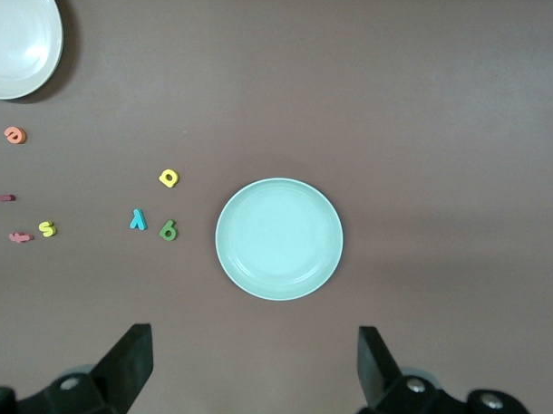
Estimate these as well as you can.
the depth at pixel (198, 208)? No need to be exact. Say it as you would aloud. five hundred sixty-seven millimetres
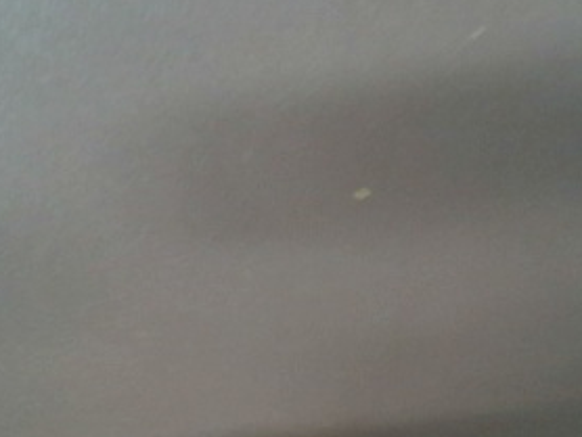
the depth at pixel (86, 412)? No need to be exact. Say it as you would aloud. one hundred eighty-six millimetres
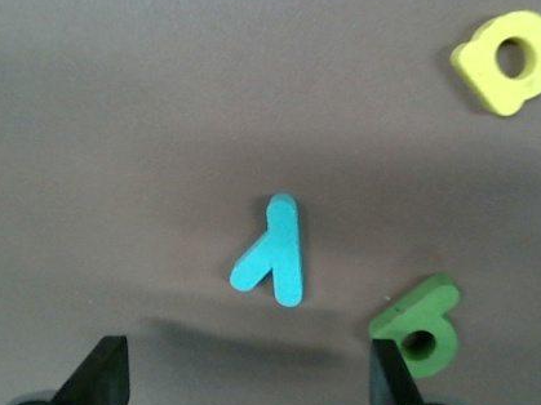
the depth at pixel (150, 357)? No need to be exact. Say it as you would aloud. one hundred seventy-eight millimetres
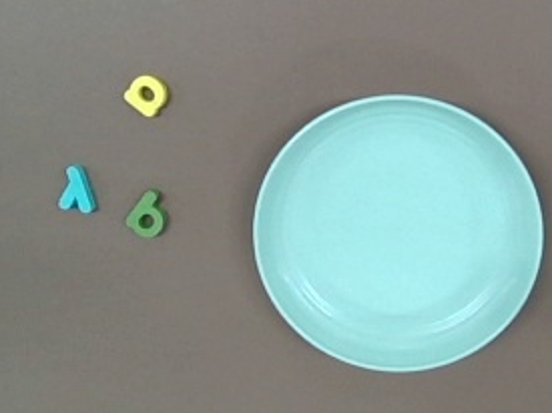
the depth at pixel (398, 97)? No need to be exact. Say it as you would aloud. five hundred millimetres
